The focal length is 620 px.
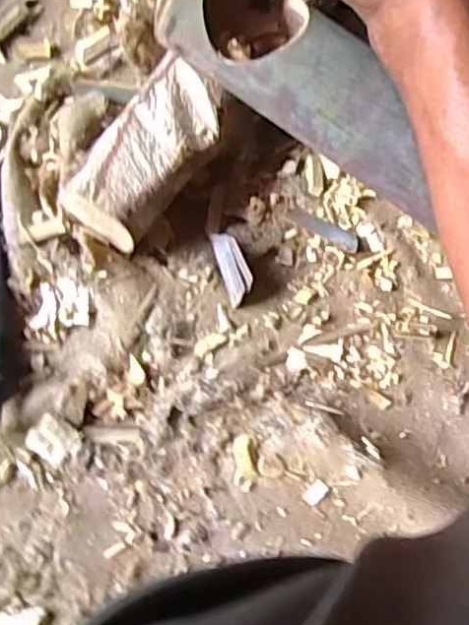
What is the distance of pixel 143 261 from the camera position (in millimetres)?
491

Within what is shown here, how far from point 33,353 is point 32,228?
9.7 cm

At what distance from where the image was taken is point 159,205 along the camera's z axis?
0.454 meters

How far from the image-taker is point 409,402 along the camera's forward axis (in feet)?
1.594

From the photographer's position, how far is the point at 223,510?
45.9 centimetres

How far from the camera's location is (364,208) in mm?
514

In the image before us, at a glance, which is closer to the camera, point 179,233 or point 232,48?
point 232,48

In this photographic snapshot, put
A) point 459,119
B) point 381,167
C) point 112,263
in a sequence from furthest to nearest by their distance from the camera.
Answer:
point 112,263 > point 381,167 > point 459,119

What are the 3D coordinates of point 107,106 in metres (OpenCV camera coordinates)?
(-0.104, -0.169, 0.511)

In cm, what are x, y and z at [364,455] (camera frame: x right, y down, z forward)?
(9.4, 10.4, 45.3)

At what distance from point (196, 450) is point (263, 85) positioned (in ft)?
0.875

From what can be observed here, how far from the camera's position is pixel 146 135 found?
1.496 ft

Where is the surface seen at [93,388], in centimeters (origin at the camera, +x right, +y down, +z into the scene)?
(-10.7, 5.8, 46.5)

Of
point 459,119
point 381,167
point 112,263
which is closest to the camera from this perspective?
point 459,119

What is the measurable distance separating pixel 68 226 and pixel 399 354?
0.911 feet

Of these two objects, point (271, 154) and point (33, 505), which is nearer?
point (33, 505)

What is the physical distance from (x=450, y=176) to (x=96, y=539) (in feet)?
1.137

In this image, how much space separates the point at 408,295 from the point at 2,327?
31.6 cm

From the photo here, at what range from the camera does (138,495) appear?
1.501ft

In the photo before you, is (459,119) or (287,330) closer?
(459,119)

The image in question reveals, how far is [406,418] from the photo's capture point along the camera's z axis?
0.483 metres

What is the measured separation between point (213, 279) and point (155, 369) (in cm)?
8.5

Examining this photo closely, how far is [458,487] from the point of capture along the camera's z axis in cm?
46.9
